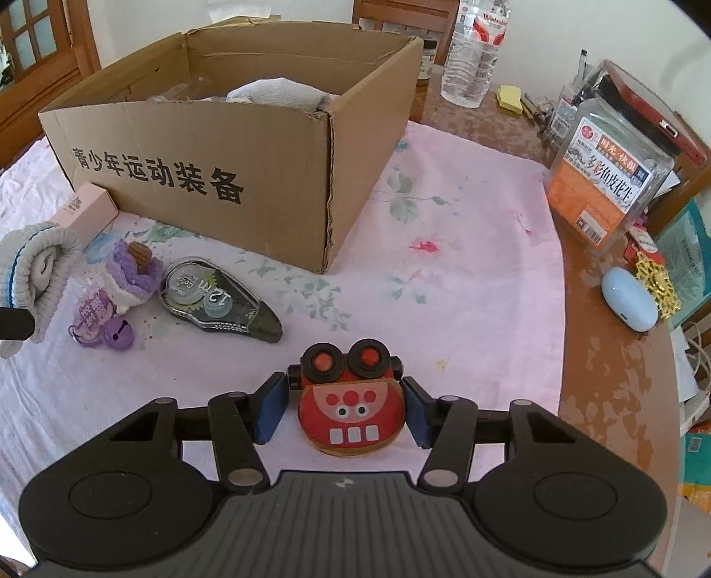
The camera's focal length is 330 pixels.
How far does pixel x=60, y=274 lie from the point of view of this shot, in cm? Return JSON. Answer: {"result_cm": 14.1}
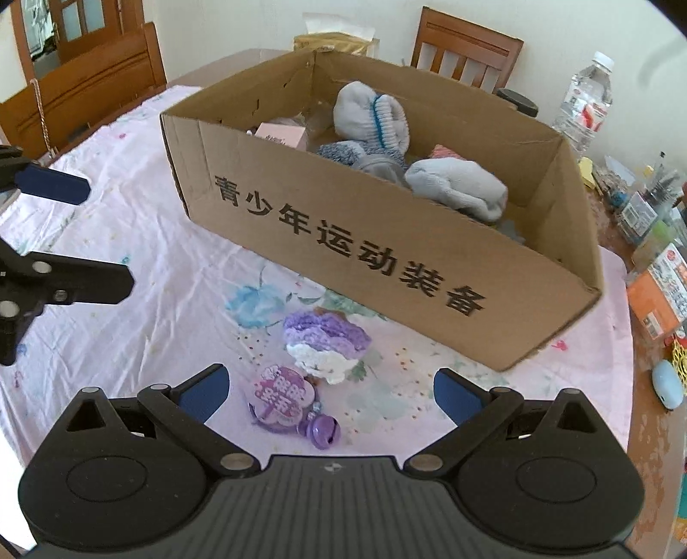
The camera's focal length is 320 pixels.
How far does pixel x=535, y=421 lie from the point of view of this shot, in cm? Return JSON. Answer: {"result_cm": 7.5}
